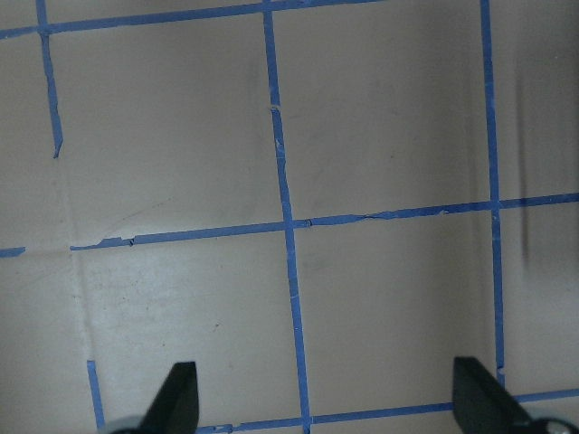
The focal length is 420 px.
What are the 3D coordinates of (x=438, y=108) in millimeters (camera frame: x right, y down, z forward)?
(159, -118, 464)

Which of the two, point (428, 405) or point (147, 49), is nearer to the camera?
point (147, 49)

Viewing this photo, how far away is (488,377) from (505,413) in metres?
0.018

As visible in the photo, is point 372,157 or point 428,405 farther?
point 428,405

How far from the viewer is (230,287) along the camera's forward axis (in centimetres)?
48.4

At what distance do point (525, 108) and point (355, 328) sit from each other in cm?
31.5

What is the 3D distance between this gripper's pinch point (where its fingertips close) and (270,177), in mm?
329

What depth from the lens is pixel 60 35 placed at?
1.472ft

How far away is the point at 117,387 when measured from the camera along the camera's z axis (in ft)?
1.625

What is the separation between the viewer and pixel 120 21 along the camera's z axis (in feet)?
1.470

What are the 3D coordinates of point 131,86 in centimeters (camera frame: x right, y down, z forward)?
(-17.8, -14.0, 45.6)

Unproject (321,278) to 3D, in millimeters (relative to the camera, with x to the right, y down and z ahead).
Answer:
(31, 74, 485)

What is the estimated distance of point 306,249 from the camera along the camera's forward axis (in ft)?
1.576

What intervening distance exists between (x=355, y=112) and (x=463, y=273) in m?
0.225

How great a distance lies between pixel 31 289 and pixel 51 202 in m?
0.105

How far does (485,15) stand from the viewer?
1.489 feet

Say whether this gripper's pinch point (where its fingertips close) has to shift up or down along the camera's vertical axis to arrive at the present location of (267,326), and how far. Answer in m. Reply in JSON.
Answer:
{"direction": "down", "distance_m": 0.072}

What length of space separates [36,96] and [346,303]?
0.416m

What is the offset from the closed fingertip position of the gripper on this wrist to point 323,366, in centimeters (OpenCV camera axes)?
(2.3, 12.1, 33.7)

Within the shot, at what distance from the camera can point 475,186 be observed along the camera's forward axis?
475 mm

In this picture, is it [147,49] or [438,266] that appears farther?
[438,266]

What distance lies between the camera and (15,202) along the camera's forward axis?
0.468 meters

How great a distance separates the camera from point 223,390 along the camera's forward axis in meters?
0.498

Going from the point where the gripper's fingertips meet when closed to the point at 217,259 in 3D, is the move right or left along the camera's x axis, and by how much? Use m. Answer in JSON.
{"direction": "left", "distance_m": 0.099}

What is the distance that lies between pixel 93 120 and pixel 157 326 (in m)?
0.244
